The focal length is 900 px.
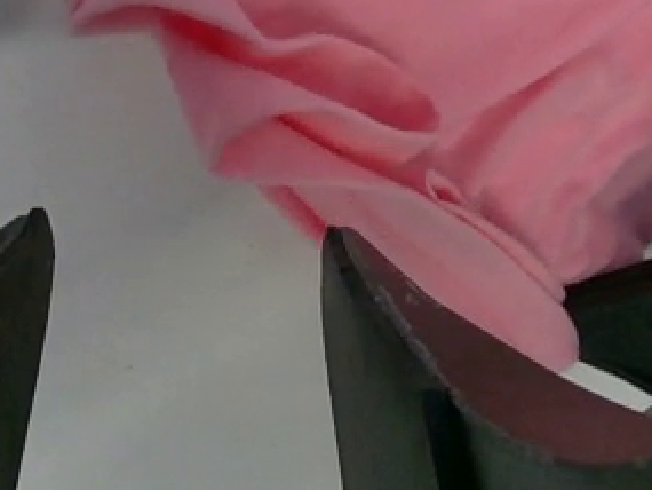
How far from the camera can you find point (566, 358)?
0.300 metres

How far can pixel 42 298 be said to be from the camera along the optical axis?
0.461ft

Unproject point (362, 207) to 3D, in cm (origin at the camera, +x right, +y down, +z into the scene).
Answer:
(0.9, -1.0, 23.3)

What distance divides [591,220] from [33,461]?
185 millimetres

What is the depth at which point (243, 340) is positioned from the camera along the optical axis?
10.26 inches

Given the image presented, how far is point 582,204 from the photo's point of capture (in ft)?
0.954

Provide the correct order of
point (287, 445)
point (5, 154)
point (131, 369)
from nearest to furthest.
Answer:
point (5, 154), point (131, 369), point (287, 445)

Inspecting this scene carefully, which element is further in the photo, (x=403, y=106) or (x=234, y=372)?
(x=234, y=372)

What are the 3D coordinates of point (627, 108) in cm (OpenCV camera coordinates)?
(9.0, -4.1, 27.7)

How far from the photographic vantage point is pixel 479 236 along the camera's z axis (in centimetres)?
25.4

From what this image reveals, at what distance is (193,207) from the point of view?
0.223 metres

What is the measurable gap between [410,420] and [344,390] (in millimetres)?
44

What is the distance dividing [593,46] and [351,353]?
165 mm

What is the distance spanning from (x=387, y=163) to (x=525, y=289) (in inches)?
3.06

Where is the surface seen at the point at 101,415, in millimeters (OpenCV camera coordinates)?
(-62, 47, 249)

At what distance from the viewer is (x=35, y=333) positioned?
13.8 cm

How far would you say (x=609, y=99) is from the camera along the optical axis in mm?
270

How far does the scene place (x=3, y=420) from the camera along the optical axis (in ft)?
0.390

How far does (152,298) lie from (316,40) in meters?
0.082

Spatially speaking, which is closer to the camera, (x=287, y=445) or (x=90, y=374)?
(x=90, y=374)

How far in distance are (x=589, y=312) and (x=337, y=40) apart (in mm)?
136

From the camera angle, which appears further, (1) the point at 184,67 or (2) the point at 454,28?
(2) the point at 454,28

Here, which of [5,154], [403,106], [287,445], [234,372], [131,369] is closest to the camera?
[5,154]
